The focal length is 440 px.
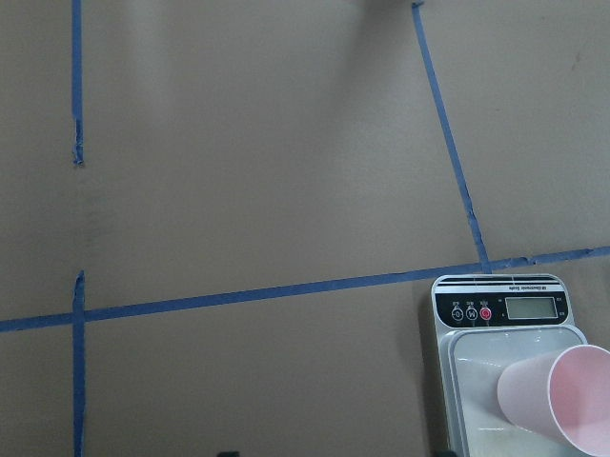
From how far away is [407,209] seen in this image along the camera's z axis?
1.552ft

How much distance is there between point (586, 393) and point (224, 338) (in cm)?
31.3

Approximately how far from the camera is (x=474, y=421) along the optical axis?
1.269ft

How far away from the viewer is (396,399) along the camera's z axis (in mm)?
412

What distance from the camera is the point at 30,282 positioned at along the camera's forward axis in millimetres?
393

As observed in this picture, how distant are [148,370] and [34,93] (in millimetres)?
300

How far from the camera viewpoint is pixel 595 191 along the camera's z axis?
0.519m

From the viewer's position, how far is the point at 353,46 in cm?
52.6

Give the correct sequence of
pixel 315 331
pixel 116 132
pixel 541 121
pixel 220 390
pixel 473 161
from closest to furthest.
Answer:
pixel 220 390 → pixel 315 331 → pixel 116 132 → pixel 473 161 → pixel 541 121

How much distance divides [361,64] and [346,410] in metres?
0.379

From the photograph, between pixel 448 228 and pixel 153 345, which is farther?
pixel 448 228

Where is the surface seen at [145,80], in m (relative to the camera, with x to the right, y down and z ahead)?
(-0.169, -0.160, 0.469)

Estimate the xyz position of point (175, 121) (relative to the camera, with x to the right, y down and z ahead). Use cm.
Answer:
(-13.5, -11.4, 46.1)

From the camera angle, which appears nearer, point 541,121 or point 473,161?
point 473,161

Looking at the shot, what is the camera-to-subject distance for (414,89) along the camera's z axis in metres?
0.522

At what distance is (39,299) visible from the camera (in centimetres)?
39.0

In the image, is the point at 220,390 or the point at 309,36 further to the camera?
the point at 309,36

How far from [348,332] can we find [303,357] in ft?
0.161

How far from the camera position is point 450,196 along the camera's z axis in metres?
0.486

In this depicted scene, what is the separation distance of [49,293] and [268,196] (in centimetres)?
21.8

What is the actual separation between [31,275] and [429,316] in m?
0.373

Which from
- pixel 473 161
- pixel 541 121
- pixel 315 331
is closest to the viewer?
pixel 315 331

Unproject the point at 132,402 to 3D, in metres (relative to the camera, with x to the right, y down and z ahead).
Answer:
(-0.147, 0.146, 0.377)
